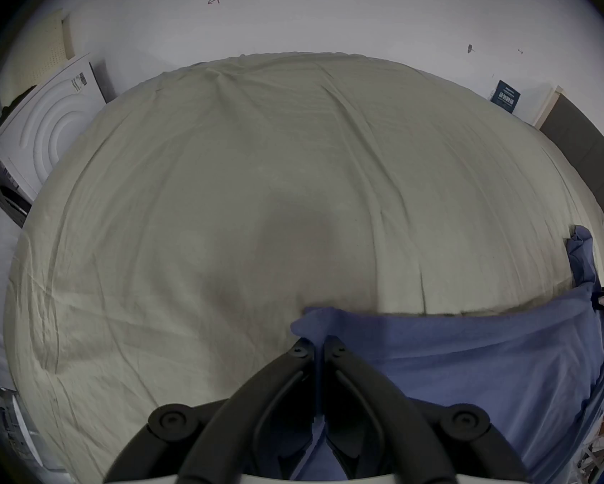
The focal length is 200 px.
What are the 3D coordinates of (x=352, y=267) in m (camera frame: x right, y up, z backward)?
(0.031, -0.016, -0.124)

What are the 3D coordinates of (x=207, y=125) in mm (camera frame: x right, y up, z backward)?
(-118, 144, -209)

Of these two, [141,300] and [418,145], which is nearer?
[141,300]

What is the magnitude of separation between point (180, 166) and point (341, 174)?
157mm

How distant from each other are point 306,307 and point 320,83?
338 millimetres

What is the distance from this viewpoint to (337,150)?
0.176 meters

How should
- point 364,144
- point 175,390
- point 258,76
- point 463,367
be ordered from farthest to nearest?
point 258,76 → point 364,144 → point 463,367 → point 175,390

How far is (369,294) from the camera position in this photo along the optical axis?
0.116 m

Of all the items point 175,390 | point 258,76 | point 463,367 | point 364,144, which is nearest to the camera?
point 175,390

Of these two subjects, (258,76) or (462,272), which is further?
(258,76)

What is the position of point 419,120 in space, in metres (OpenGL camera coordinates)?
(0.159, 0.172, -0.219)

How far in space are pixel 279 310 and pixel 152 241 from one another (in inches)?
4.60

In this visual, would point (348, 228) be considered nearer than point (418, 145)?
Yes

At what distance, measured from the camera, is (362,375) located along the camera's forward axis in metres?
0.065

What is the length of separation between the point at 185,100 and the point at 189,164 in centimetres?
22.0

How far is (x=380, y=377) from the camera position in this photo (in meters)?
0.062

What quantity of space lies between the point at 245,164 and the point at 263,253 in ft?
0.290

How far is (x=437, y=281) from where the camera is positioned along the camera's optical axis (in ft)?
0.386

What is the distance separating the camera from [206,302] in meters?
0.116

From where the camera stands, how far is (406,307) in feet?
0.366

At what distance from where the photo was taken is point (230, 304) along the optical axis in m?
0.116

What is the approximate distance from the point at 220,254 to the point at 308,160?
0.106 m

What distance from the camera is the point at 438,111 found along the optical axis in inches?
9.88
